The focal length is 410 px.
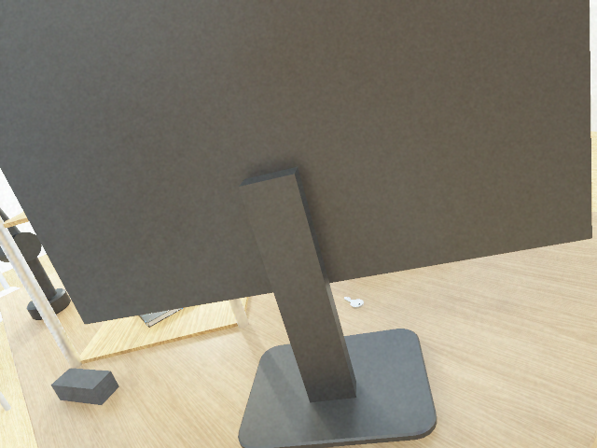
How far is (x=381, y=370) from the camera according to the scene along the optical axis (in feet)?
1.634

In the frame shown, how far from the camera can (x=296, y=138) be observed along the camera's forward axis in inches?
15.31

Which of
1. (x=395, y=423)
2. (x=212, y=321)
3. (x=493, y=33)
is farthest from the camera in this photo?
(x=212, y=321)

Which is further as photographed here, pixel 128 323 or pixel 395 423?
pixel 128 323

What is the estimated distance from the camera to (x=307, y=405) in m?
0.478

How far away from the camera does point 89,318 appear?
50.6cm

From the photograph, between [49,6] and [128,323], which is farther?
[128,323]

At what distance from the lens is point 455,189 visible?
390mm

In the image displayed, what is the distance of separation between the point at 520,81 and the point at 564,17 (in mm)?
54

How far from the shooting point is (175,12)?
14.12 inches

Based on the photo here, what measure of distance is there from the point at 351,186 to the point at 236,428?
317 millimetres

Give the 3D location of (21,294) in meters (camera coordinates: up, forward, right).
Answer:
(-0.191, 1.119, -0.751)

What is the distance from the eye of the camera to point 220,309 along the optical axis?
0.744 metres

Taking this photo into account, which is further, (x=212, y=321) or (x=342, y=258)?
(x=212, y=321)

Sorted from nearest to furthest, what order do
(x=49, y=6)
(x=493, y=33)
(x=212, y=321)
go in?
(x=493, y=33) < (x=49, y=6) < (x=212, y=321)

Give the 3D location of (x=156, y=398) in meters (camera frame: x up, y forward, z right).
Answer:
(-0.243, 0.576, -0.199)

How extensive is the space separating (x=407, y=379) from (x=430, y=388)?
0.092 feet

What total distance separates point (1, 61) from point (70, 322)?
0.637m

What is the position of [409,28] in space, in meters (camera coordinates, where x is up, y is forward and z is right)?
(0.162, 0.342, 0.092)

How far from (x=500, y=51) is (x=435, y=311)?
1.202 ft

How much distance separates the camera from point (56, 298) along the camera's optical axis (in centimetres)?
93.3

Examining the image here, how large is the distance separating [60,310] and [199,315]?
0.412m

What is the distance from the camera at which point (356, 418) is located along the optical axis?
1.453ft
